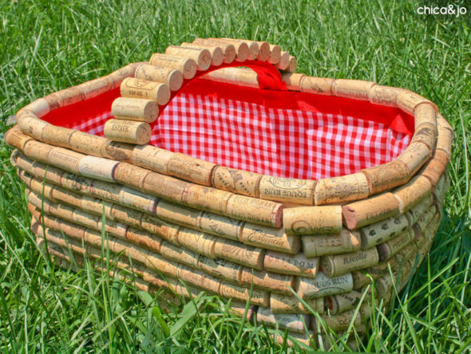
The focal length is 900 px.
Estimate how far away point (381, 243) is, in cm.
68.9
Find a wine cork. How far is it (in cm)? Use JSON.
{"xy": [331, 243], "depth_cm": 66.3}
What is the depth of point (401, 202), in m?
0.679
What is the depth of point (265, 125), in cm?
96.1
